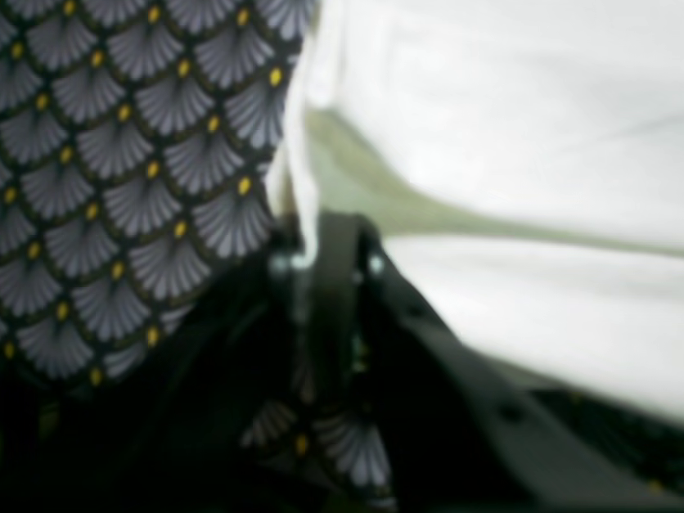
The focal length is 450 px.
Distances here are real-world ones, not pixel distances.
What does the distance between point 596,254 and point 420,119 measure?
0.062 m

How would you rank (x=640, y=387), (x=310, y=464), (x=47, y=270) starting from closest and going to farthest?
(x=640, y=387), (x=310, y=464), (x=47, y=270)

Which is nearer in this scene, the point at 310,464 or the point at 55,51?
the point at 310,464

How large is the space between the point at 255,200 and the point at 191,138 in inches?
1.40

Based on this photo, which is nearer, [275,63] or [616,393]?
[616,393]

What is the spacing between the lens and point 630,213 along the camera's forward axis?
0.126m

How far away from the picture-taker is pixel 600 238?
12.5 centimetres

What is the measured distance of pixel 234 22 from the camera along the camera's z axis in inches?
6.43

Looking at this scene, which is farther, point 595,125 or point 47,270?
point 47,270

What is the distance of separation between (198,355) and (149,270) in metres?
0.099

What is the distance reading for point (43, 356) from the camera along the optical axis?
0.159 metres

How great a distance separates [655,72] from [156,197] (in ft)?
0.534

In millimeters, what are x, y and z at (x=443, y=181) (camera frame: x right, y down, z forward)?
(29, -22, 131)

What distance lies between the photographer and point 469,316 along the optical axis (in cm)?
12.4

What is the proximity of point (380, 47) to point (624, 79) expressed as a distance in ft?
0.231

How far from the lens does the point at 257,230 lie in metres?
0.153

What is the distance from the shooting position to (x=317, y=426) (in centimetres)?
14.2

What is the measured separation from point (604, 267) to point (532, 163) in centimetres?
3.5

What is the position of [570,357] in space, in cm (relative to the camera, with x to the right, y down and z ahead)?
(6.0, 2.7, 12.1)

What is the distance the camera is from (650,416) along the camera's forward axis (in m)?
0.123

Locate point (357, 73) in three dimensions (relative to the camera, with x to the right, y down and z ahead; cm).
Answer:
(0.4, -5.6, 13.8)

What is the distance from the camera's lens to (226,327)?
7.9cm

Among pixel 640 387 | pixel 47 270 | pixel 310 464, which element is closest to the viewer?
pixel 640 387
